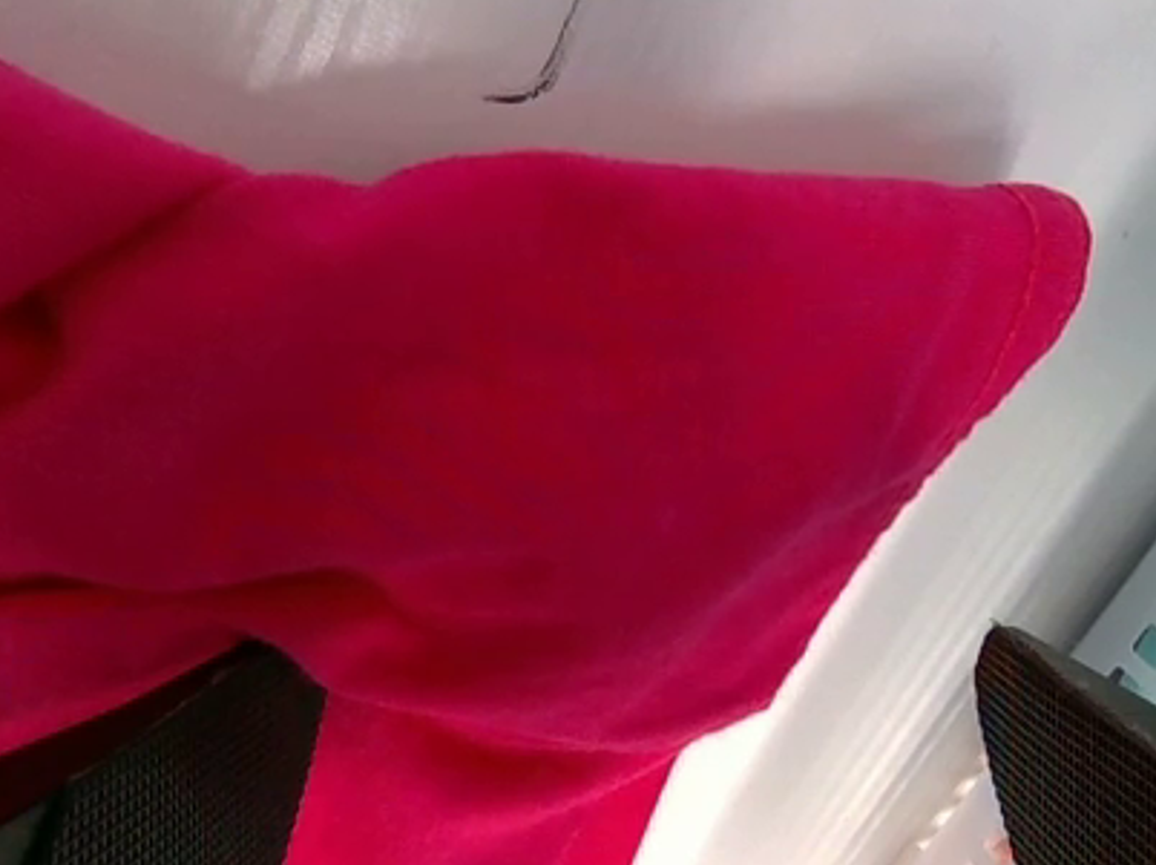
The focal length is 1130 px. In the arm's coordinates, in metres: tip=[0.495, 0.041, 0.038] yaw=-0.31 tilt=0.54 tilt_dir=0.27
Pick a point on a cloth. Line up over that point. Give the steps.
Cloth: pixel (536, 443)
Going straight down, the gripper lands at: (638, 637)
Error right in the picture ≈ -0.013 m
Error up in the picture ≈ 0.035 m
Picture right, in the arm's axes = (cos(yaw), sin(yaw)) = (cos(-0.31), sin(-0.31)) = (0.952, -0.305)
Picture up, in the arm's axes = (-sin(yaw), cos(yaw)) = (0.305, 0.952)
Move = error right · picture right + error up · picture up = -0.013 · (0.952, -0.305) + 0.035 · (0.305, 0.952) = (-0.002, 0.037) m
New position = tip + move = (0.495, 0.041) + (-0.002, 0.037) = (0.493, 0.078) m
Distance to move = √((-0.002)² + 0.037²) = 0.037 m
Lined up to begin with (within 0.02 m)? 0.037 ≥ 0.02, so no
